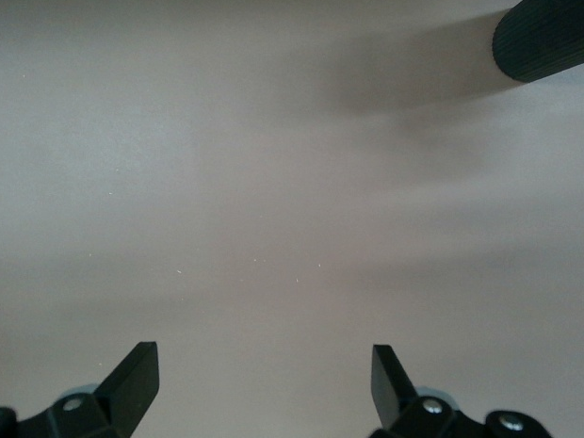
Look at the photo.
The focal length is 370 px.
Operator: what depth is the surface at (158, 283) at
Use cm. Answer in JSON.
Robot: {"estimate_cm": 52.5}
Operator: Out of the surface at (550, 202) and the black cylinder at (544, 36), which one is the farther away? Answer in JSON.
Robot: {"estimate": "surface at (550, 202)"}
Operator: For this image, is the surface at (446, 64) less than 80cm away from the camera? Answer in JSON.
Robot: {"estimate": true}
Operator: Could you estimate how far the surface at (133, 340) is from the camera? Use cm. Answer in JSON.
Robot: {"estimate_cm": 54.0}
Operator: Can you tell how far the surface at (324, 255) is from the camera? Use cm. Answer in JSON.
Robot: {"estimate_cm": 51.0}
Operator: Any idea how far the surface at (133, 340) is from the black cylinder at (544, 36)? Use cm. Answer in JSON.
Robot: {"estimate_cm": 63.7}
